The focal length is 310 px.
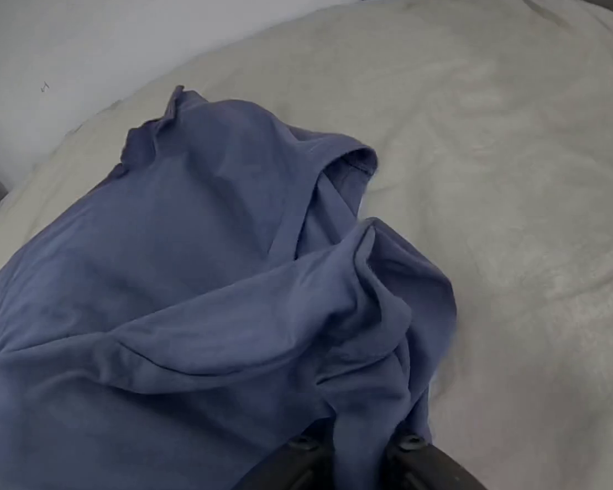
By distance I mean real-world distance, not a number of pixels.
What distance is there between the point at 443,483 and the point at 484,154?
0.515 ft

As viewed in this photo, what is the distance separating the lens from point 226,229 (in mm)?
178

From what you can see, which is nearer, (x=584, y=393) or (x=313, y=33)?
(x=584, y=393)

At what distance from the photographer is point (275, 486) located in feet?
0.198

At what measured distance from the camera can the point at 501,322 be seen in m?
0.107

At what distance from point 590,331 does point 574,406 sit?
0.033m

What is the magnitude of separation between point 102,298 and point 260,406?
134mm

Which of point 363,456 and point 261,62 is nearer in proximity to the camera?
point 363,456

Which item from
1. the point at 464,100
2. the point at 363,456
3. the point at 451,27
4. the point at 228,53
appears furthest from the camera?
the point at 228,53

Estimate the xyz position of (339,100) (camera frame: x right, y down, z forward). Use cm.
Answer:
(2.2, -11.5, 23.3)

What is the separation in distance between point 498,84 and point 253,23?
0.981 metres

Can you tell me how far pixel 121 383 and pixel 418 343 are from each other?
139 millimetres

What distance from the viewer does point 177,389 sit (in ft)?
0.399

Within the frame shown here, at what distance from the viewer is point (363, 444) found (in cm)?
8.1

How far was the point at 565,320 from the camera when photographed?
9.6 cm

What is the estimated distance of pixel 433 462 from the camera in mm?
63

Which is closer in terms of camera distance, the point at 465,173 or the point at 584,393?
the point at 584,393

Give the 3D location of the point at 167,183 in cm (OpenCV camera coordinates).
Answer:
(-10.1, -4.6, 21.5)

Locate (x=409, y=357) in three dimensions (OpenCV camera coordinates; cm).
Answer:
(3.8, 4.2, 10.6)

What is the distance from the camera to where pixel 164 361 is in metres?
0.125

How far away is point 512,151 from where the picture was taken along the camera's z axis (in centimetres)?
14.3

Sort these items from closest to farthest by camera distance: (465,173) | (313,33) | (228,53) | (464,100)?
(465,173)
(464,100)
(313,33)
(228,53)

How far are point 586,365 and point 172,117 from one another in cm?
32.4
